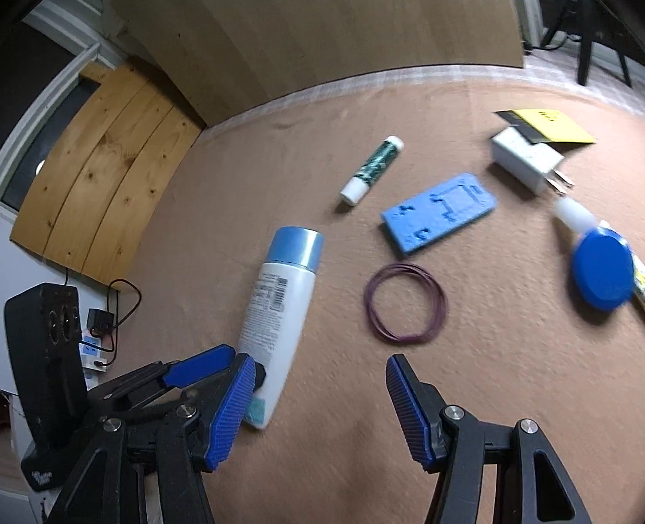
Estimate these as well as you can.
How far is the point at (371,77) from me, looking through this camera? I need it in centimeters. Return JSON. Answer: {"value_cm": 29.3}
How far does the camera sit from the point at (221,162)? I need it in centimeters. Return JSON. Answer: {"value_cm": 36.6}
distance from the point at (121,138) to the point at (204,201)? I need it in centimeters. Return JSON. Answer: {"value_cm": 27.8}
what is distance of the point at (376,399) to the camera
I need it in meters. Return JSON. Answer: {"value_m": 0.144}
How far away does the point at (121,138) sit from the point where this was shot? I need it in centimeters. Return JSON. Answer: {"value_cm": 37.0}
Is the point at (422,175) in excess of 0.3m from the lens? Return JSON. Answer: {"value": false}
